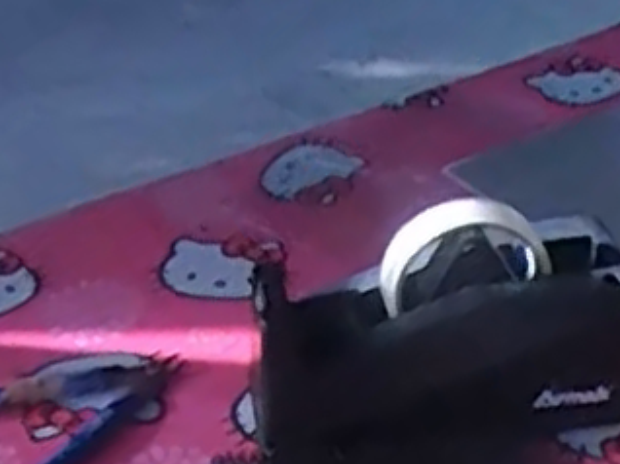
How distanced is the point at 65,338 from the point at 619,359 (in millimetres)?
334

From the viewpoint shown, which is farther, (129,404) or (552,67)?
(552,67)

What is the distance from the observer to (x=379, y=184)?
2.987 feet

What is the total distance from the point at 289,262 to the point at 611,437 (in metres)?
0.25

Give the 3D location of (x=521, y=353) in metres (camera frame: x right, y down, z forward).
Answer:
(0.110, 0.063, 0.649)

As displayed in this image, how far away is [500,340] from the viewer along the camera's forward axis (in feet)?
2.12

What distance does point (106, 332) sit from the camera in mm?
771

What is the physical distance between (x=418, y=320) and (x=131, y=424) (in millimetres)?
172

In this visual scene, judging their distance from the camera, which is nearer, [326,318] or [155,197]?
[326,318]

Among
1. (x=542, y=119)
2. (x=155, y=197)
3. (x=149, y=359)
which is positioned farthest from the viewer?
(x=542, y=119)

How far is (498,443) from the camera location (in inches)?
25.96

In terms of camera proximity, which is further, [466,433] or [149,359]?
[149,359]

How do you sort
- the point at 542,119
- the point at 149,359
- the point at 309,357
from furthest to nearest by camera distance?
1. the point at 542,119
2. the point at 149,359
3. the point at 309,357

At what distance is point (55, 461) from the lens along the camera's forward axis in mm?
667

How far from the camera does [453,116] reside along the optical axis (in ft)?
3.28

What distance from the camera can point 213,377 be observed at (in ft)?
2.37

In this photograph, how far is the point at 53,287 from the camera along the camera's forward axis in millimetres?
820

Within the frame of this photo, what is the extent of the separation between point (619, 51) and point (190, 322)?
0.51 m

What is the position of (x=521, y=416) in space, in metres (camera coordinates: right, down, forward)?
(0.111, 0.097, 0.659)

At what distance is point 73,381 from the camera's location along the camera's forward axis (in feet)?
2.38

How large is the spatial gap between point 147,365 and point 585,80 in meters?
0.51

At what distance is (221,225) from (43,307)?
0.464 ft

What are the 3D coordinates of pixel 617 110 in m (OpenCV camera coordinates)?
(0.252, -0.100, 1.012)
